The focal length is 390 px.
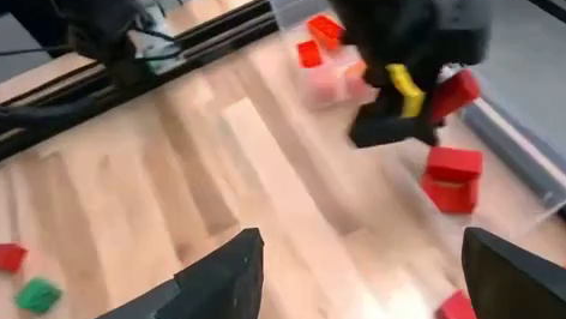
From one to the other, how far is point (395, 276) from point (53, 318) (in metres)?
0.39

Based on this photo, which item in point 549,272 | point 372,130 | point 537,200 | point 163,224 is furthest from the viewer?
point 163,224

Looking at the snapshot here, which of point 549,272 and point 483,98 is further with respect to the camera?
point 483,98

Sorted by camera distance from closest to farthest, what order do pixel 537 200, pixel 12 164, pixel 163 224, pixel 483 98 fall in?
pixel 537 200
pixel 483 98
pixel 163 224
pixel 12 164

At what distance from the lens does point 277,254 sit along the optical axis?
0.45 metres

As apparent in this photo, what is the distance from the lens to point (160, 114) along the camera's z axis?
616mm

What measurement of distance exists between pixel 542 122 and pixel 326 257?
1373 millimetres

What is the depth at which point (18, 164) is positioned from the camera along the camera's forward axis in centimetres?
61.4

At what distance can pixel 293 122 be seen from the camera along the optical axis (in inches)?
21.80

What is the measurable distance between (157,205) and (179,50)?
0.27 meters

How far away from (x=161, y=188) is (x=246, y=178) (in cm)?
11.7

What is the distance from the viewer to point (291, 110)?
0.57 m

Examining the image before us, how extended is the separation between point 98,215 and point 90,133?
15.2cm

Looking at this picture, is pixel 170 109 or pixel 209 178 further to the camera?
pixel 170 109

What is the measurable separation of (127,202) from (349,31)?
37.2 cm

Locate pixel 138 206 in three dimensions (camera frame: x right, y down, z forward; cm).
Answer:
(-18.8, 6.3, 52.8)

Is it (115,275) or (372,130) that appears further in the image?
(115,275)

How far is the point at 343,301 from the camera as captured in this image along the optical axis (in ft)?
1.32

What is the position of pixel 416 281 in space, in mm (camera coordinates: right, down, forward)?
(144, 131, 398)

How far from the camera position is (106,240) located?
1.668ft

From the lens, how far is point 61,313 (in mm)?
464

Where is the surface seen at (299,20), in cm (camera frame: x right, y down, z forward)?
(2.8, -22.5, 64.7)

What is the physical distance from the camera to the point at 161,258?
478 mm
